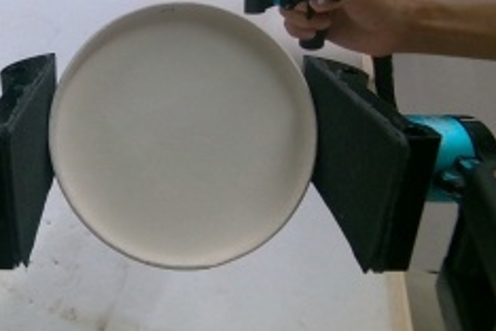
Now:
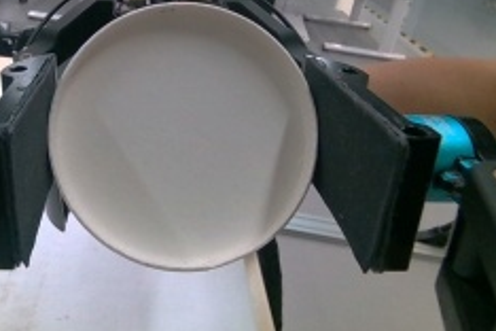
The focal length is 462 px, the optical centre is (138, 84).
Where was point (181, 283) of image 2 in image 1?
hidden
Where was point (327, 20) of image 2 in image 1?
out of view
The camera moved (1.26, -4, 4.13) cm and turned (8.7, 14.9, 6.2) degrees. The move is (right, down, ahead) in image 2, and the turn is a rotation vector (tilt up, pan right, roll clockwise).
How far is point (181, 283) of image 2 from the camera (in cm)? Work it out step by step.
Same point in image 1: hidden, so can't triangulate
Depth by eye ≈ 31.9 cm
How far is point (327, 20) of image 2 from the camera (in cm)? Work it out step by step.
Same point in image 1: out of view, so can't triangulate
Depth by eye ≈ 346.2 cm
